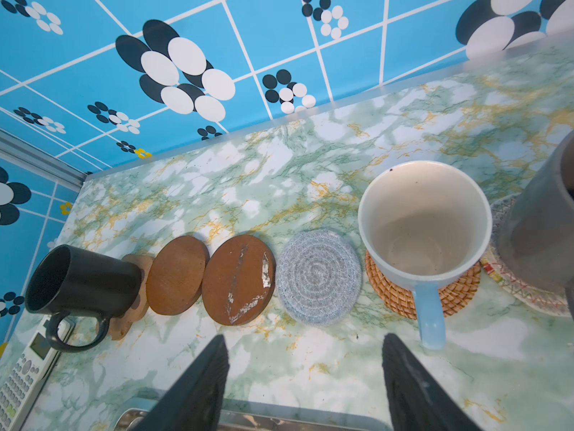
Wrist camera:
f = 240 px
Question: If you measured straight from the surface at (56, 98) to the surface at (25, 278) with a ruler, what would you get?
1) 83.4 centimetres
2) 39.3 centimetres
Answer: 2

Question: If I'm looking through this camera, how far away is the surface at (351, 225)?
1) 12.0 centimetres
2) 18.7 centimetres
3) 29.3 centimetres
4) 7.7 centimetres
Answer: 3

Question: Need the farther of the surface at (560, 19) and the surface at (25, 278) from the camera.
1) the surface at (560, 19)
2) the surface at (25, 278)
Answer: 2

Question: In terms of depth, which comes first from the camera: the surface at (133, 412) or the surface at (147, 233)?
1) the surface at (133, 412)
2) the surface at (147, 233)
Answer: 1

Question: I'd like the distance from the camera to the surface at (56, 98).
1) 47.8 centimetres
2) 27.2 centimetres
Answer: 1

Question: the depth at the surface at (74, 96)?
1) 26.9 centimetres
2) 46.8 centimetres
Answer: 2

